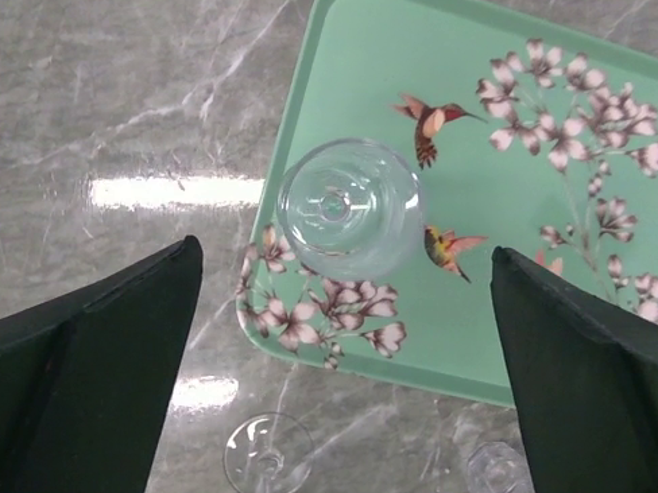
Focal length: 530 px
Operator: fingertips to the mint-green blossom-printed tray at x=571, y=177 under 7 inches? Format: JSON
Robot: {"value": false}
